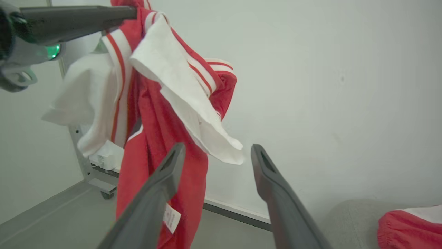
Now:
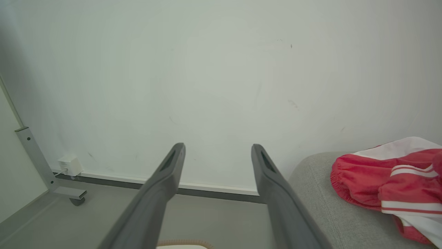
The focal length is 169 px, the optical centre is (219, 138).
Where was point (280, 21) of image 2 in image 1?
[334, 52]
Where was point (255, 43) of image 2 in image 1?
[304, 72]
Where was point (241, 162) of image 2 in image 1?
hidden
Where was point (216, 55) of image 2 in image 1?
[260, 79]
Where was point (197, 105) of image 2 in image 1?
[233, 124]
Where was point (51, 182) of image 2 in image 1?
[88, 173]
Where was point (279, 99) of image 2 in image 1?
[322, 131]
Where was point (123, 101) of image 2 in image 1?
hidden
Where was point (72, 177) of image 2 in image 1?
[106, 171]
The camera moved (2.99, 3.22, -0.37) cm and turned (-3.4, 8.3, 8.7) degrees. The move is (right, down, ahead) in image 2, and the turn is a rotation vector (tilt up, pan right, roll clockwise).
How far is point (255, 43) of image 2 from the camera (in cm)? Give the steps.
Same point in image 1: (304, 72)
Lens distortion: small
Without the rotation = (304, 72) rotated by (3.4, -8.3, -8.7) degrees = (266, 54)
Disparity in x = 266 - 255 = 11 px
Pixels from centre = 266 - 219 = 47 px
Depth = (focal length * move right - pixels from centre * move ahead) / disparity = (169 * 2.99 - 47 * (-0.37)) / 11 = (505.31 - (-17.39)) / 11 = 522.7 / 11 = 47.5 cm
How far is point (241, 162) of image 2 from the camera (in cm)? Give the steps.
Same point in image 1: hidden, so can't triangulate
Estimated depth ~ 65.5 cm
